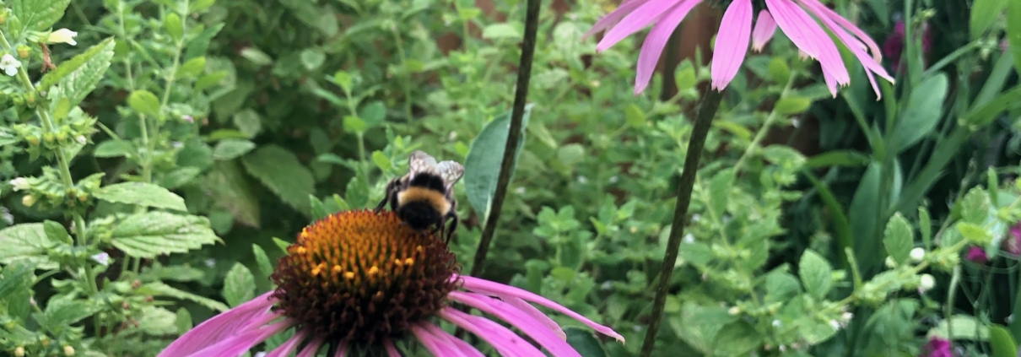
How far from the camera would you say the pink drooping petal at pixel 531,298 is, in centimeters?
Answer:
It's roughly 13.1 cm from the lens.
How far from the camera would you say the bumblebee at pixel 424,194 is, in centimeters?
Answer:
It's roughly 14.2 cm from the lens.
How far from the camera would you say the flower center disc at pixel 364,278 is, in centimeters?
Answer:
It's roughly 12.8 cm from the lens.
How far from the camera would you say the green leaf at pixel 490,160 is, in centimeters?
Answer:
It's roughly 16.1 cm from the lens.
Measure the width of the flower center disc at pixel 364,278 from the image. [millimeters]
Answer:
Around 33 mm, I'd say.
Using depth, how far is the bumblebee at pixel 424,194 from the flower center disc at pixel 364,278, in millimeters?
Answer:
About 22 mm apart.
